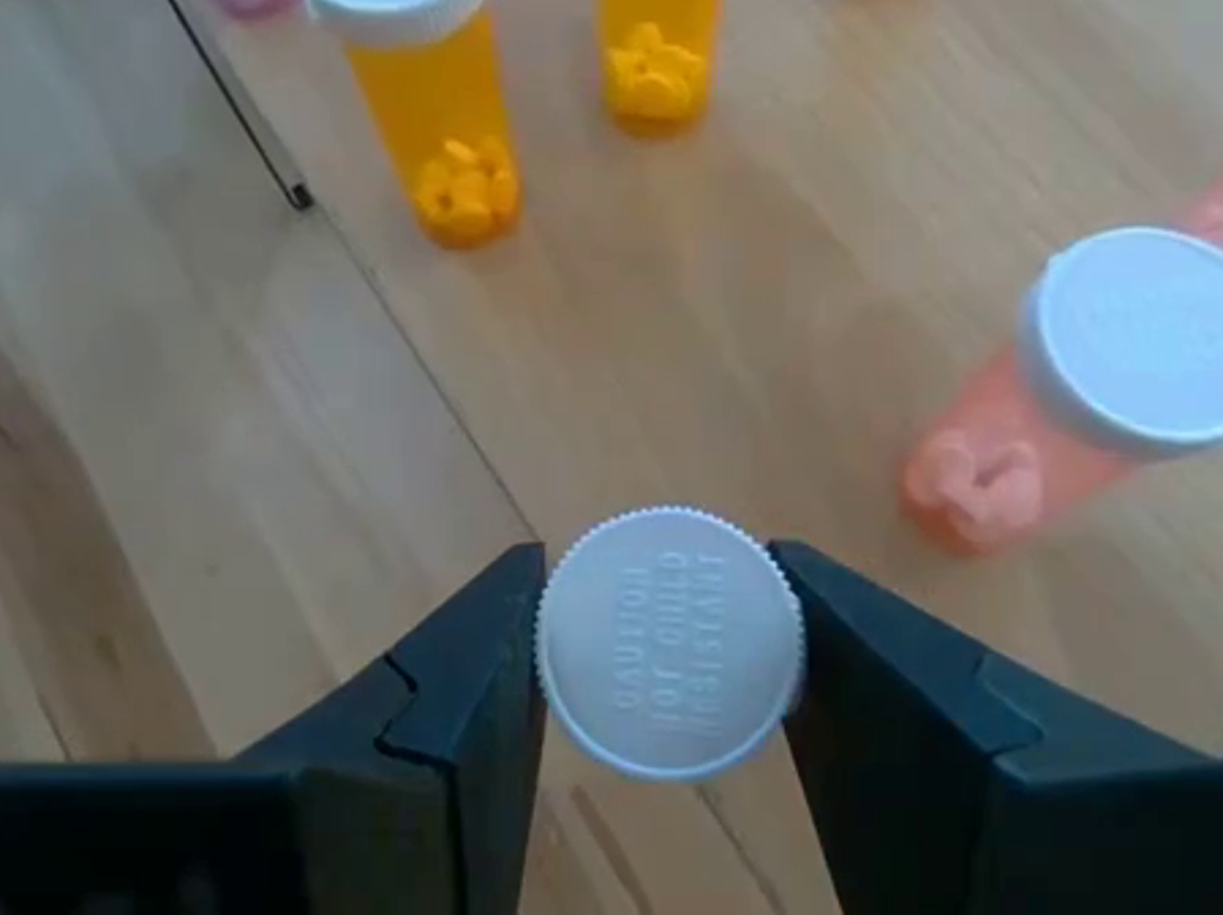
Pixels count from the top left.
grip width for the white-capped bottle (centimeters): 2.6
